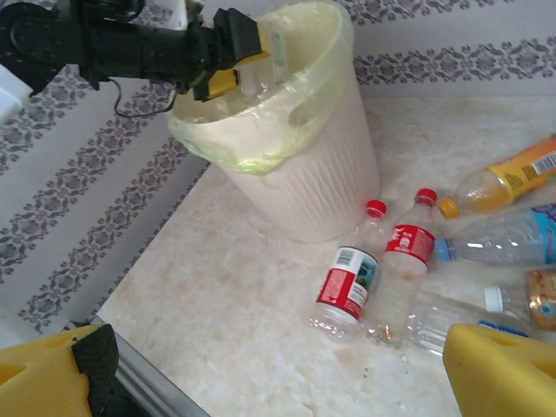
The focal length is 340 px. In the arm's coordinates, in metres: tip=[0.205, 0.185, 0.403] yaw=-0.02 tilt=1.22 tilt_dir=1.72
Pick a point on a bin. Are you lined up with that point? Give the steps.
Bin: at (304, 173)
Where the gripper would land if it went straight down: below the picture
Offset right in the picture ≈ -0.057 m
Offset up in the picture ≈ 0.307 m
Picture right, in the arm's axes = (cos(yaw), sin(yaw)) = (cos(-0.02), sin(-0.02)) = (1.000, -0.020)
Picture up, in the arm's axes = (-sin(yaw), cos(yaw)) = (0.020, 1.000)
Move = offset right × picture right + offset up × picture up = -0.057 × (1.000, -0.020) + 0.307 × (0.020, 1.000) = (-0.051, 0.308) m
Goal = tip + move = (0.205, 0.185) + (-0.051, 0.308) = (0.154, 0.493) m
Length of the move = √((-0.051)² + 0.308²) = 0.312 m
Lined up (within 0.02 m)? 0.312 ≥ 0.02, so no
